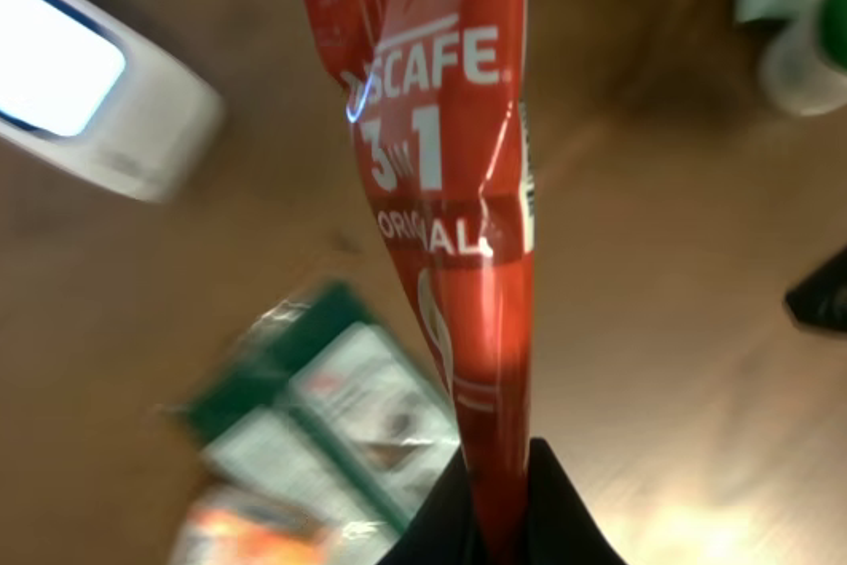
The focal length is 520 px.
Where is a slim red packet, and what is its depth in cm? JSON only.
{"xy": [420, 51], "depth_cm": 5.9}
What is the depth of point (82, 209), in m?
0.34
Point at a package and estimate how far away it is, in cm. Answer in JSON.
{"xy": [321, 423], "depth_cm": 32.9}
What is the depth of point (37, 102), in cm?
27.9
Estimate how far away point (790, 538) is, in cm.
36.0
